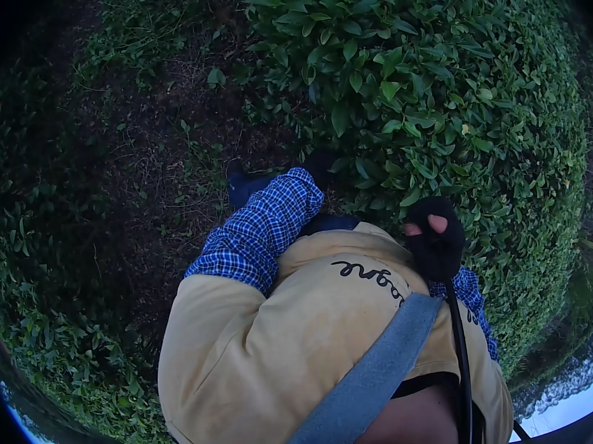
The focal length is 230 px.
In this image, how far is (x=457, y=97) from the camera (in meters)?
0.23

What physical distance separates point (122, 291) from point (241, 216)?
61.22 inches

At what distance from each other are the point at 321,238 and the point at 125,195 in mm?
1192

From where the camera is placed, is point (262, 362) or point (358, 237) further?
point (358, 237)

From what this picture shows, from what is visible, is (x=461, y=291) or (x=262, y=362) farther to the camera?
(x=461, y=291)

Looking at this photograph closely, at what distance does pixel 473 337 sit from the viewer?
16.0 cm

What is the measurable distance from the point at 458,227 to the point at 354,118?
0.26 m

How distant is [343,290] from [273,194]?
8.25 inches

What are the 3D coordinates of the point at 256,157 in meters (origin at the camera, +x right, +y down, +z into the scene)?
(-0.198, -0.314, 1.070)

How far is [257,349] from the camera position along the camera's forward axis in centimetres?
13.3

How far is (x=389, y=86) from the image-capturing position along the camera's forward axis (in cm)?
24.3

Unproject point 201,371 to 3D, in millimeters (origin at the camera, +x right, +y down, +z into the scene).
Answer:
(-66, 99, 119)

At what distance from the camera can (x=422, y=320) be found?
0.597 ft

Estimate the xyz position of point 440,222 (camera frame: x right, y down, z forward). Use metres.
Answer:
(0.159, -0.001, 0.217)

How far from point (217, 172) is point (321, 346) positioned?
106.3 cm

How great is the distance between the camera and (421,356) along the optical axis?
5.89 inches

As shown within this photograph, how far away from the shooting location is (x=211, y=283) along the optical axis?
0.21 metres

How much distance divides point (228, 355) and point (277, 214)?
230mm

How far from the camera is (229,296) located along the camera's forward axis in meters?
0.20

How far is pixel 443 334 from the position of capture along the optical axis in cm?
16.0
